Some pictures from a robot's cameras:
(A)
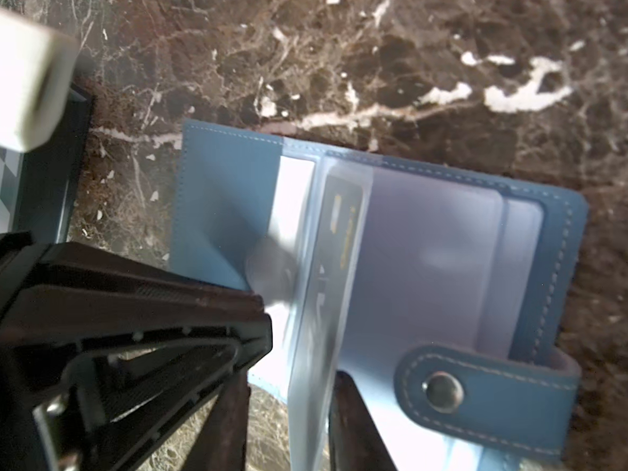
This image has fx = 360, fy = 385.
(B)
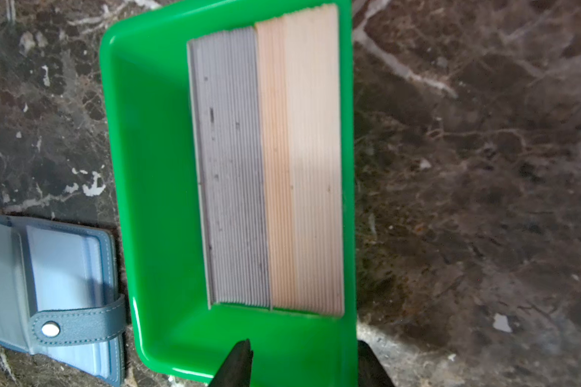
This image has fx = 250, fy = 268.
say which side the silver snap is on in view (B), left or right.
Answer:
Left
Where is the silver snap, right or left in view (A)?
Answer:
Right
